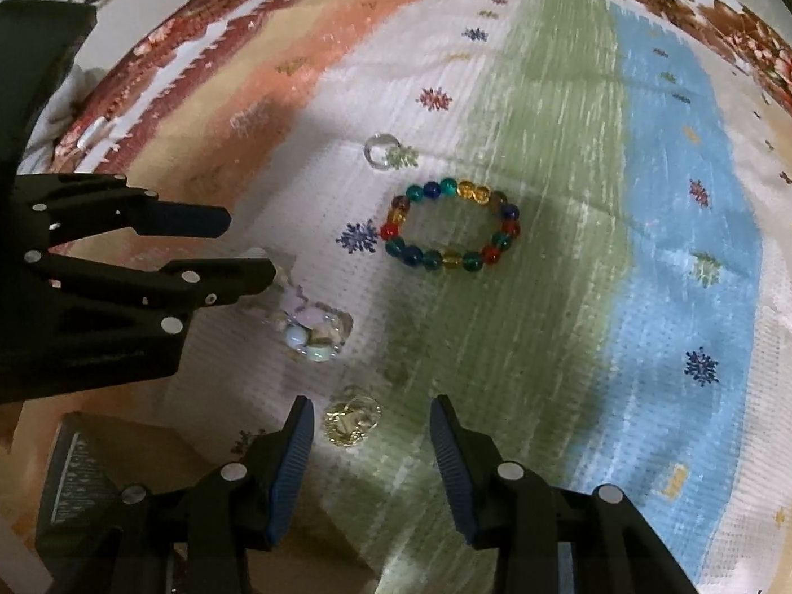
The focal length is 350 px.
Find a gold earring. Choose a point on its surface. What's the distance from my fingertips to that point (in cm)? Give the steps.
Where the fingertips would meet: at (376, 418), depth ≈ 12.9 cm
Gold earring: at (352, 421), depth ≈ 14.8 cm
Forward = object depth − fingertip depth = 14.8 − 12.9 = 1.9 cm
Right of the fingertips ≈ -1.1 cm
Down from the fingertips ≈ 0.7 cm
Total distance = √(forward² + right² + down²) = √(1.9² + (-1.1)² + 0.7²) = 2.3 cm
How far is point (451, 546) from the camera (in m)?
0.123
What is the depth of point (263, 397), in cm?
15.8
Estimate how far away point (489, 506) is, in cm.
7.0
